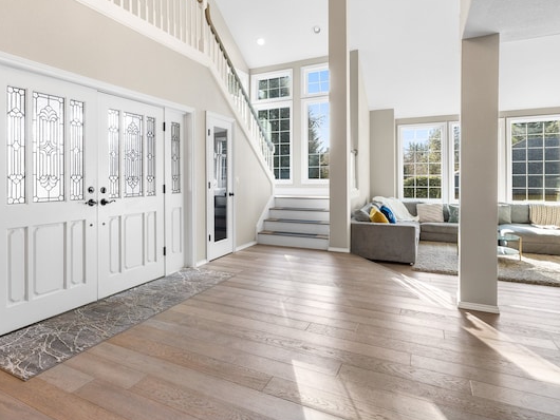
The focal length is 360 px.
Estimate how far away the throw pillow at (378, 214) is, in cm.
571.9
